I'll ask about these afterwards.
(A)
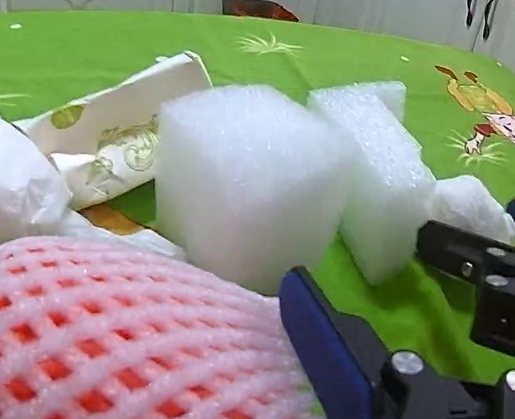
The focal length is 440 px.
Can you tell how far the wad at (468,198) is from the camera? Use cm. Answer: 19.6 cm.
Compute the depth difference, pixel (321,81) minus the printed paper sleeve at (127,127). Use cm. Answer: 15.7 cm.
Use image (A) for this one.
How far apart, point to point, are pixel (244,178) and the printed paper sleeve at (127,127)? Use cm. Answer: 8.2 cm.
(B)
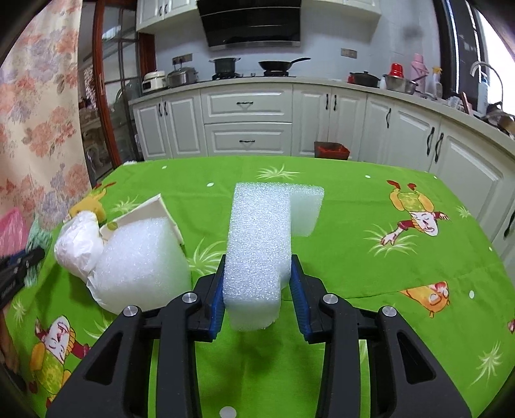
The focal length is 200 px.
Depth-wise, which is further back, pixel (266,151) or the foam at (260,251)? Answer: Pixel (266,151).
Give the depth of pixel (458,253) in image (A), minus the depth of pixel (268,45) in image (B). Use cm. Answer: -125.2 cm.
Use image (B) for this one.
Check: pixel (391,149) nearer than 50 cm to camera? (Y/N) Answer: N.
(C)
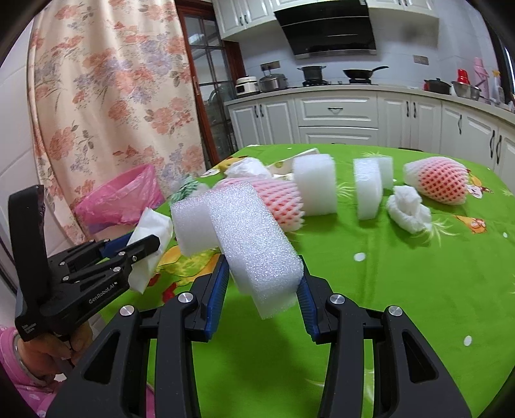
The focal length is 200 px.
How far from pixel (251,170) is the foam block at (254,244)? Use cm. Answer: 20.6 cm.
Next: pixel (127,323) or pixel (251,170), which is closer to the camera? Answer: Pixel (127,323).
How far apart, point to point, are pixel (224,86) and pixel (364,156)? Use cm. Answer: 228.3 cm.
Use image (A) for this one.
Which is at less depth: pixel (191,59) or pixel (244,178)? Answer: Pixel (244,178).
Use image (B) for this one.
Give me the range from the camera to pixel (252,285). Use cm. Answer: 9.0 cm.
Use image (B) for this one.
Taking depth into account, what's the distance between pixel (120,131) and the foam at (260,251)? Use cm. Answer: 223.9 cm.
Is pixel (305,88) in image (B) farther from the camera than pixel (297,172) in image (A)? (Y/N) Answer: Y.
